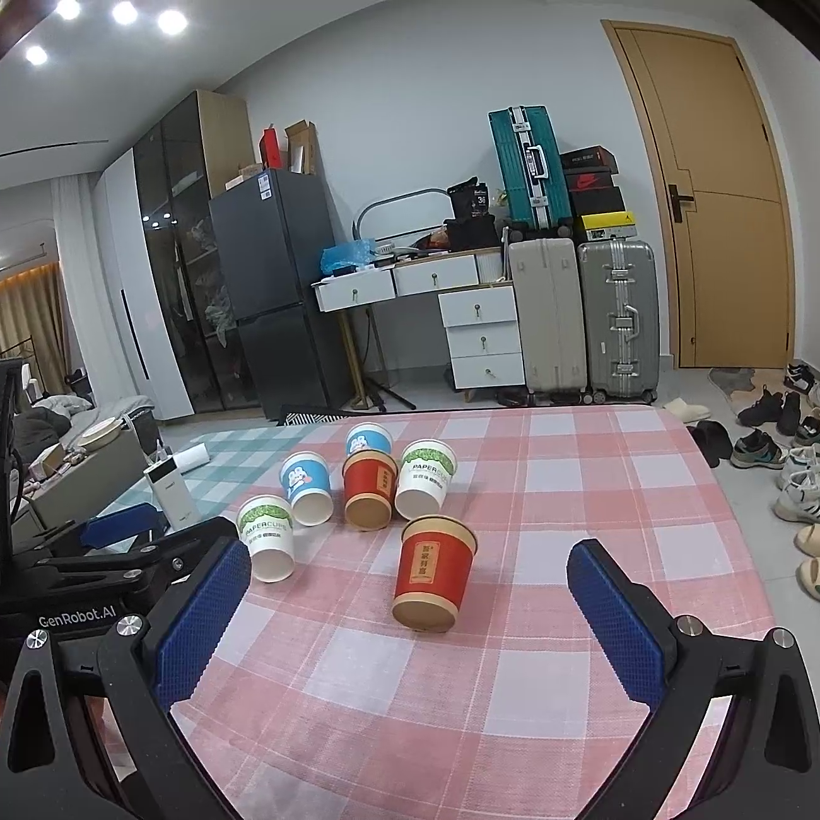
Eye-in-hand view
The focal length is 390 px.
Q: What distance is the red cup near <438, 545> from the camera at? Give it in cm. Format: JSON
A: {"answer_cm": 31.4}
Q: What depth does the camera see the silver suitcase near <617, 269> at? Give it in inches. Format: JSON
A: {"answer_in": 54.1}
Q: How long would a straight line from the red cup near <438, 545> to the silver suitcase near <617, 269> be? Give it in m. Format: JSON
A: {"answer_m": 1.592}
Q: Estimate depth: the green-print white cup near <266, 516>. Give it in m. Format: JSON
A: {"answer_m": 0.407}
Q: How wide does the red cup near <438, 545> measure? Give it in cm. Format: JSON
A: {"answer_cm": 5.7}
